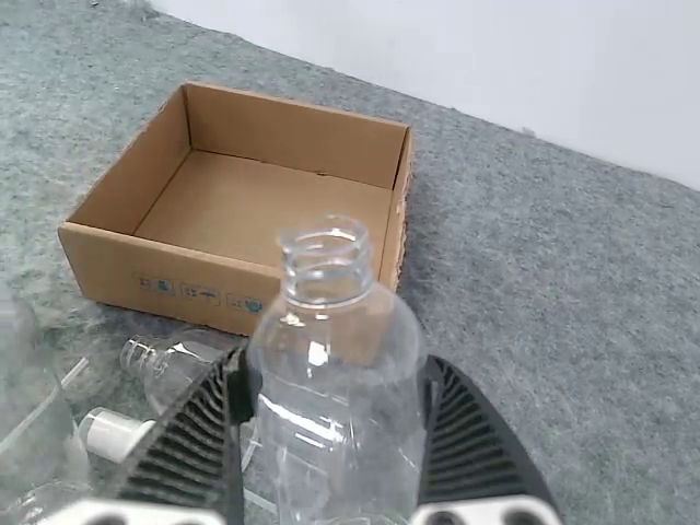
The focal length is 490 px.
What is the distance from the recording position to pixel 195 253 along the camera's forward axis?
0.710ft

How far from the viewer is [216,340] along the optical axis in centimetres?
24.8

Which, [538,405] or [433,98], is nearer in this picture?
[538,405]

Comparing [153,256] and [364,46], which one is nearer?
[153,256]

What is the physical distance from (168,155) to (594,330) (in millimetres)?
282

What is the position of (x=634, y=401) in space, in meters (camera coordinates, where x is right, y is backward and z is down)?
(0.145, -0.261, 0.073)

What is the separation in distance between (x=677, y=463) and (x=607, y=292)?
0.11 m

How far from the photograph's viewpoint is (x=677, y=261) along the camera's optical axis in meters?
0.34

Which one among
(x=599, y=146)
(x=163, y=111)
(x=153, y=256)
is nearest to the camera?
(x=153, y=256)

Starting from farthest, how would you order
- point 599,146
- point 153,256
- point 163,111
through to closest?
point 599,146
point 163,111
point 153,256

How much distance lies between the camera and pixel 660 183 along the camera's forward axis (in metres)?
0.40

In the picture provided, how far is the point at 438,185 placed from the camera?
359mm

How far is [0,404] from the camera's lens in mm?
212

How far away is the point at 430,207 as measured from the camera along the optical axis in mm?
342

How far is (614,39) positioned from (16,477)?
0.44 metres

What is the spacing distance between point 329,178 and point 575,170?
202 millimetres

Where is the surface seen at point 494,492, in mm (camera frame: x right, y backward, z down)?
(22, -80, 37)

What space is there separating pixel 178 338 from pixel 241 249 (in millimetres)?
68

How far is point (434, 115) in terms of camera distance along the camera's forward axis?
16.69 inches

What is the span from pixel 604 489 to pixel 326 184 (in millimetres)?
238

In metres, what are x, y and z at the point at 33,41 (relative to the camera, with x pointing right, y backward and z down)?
(-0.277, -0.415, -0.188)

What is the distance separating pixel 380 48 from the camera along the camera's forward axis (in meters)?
0.43

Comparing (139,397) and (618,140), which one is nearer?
(139,397)
